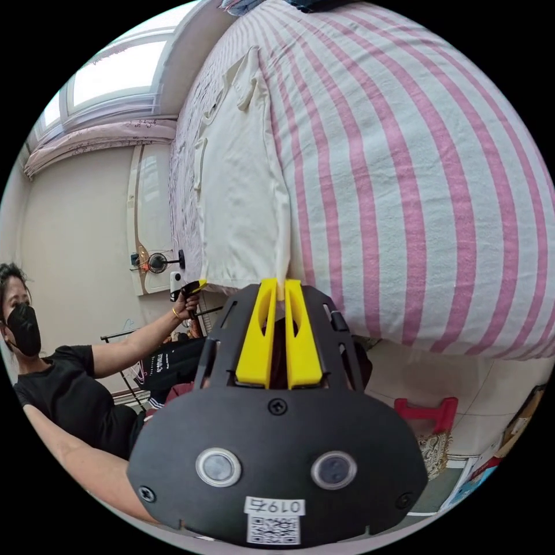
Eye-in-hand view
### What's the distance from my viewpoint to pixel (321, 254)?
Roughly 15.0 cm

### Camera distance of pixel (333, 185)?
Roughly 12.3 cm

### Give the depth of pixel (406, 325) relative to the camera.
Roughly 10.0 cm

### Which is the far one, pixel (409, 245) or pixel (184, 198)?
Pixel (184, 198)

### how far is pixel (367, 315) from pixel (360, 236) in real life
Roughly 6.6 cm

